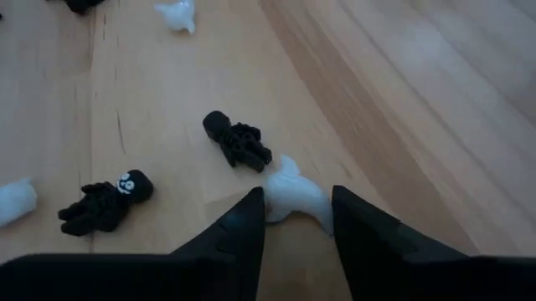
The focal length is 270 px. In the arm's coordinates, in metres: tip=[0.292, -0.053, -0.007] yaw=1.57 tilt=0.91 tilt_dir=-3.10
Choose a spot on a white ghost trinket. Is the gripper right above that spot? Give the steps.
White ghost trinket: pixel (293, 196)
Spot straight below the gripper: (296, 198)
Gap right in the image ~ -0.002 m
Gap up in the image ~ -0.002 m
Image right, in the arm's axes = (cos(yaw), sin(yaw)) = (cos(1.57), sin(1.57)) = (0.001, 1.000)
Image up, in the arm's axes = (-sin(yaw), cos(yaw)) = (-1.000, 0.001)
Move = gap right * image right + gap up * image up = -0.002 * (0.001, 1.000) + (-0.002) * (-1.000, 0.001) = (0.002, -0.002) m
Goal = tip + move = (0.292, -0.053) + (0.002, -0.002) = (0.294, -0.055) m
Distance to move = sqrt(0.002**2 + (-0.002)**2) = 0.003 m
Lined up (within 0.02 m)? 0.003 < 0.02, so yes
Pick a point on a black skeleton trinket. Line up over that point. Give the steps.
Black skeleton trinket: pixel (239, 140)
Spot straight below the gripper: (296, 198)
Gap right in the image ~ -0.024 m
Gap up in the image ~ 0.023 m
Image right, in the arm's axes = (cos(yaw), sin(yaw)) = (cos(1.57), sin(1.57)) = (0.001, 1.000)
Image up, in the arm's axes = (-sin(yaw), cos(yaw)) = (-1.000, 0.001)
Move = gap right * image right + gap up * image up = -0.024 * (0.001, 1.000) + 0.023 * (-1.000, 0.001) = (-0.023, -0.024) m
Goal = tip + move = (0.292, -0.053) + (-0.023, -0.024) = (0.269, -0.077) m
Distance to move = sqrt((-0.023)**2 + (-0.024)**2) = 0.033 m
Lined up already (within 0.02 m)? 0.033 >= 0.02, so no
